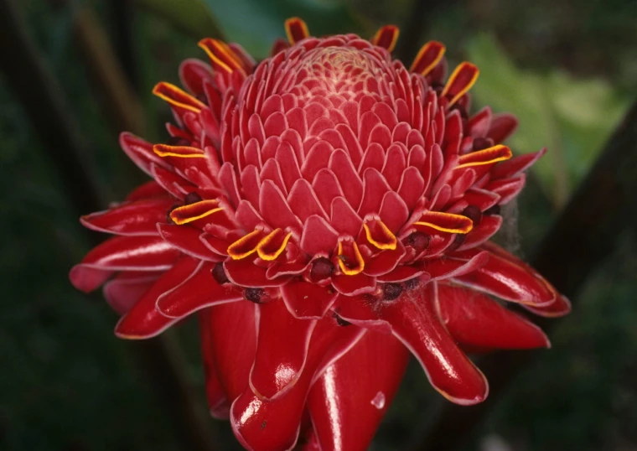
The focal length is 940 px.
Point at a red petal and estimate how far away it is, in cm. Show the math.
Location: (435, 348)
Edges: (399, 298), (475, 403)
Apparent size = √((475 − 399)² + (403 − 298)²) = 130 px
Actual size ≈ 3.0 cm
Distance from the camera = focal length × actual size ÷ apparent size = 940 × 3.0 ÷ 130 = 21.7 cm
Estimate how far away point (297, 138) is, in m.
0.224
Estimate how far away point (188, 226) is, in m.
0.230
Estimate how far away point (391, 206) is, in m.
0.222
